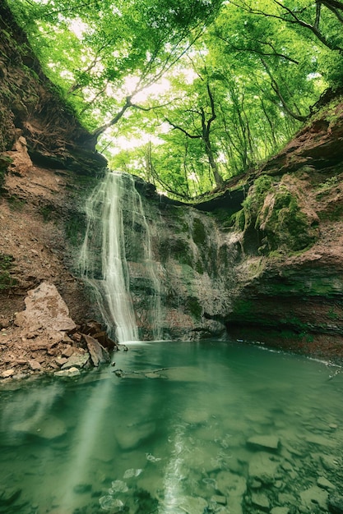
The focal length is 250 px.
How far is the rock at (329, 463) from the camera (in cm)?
261.9
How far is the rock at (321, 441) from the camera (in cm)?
302.7
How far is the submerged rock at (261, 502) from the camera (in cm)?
212.9
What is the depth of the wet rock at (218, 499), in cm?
213.8
